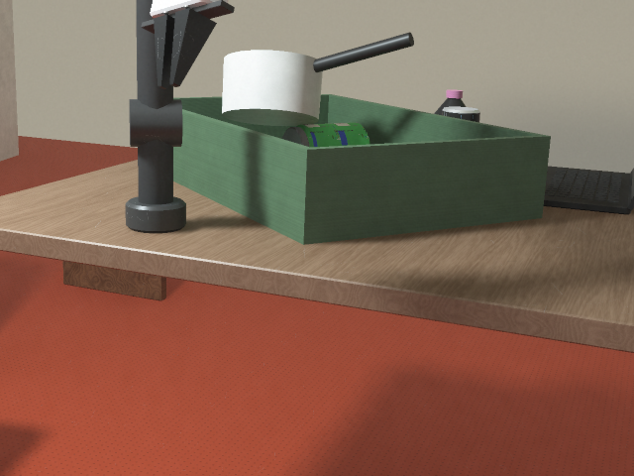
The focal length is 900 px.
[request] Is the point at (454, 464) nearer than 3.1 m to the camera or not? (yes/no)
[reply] yes
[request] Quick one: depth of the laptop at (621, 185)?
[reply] Somewhere near 1.53 m.
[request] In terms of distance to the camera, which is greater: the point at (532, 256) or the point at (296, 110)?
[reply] It would be the point at (296, 110).
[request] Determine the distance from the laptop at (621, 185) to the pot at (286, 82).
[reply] Approximately 0.59 m.
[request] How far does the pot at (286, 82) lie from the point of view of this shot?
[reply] The camera is 1.45 m from the pot at (286, 82).
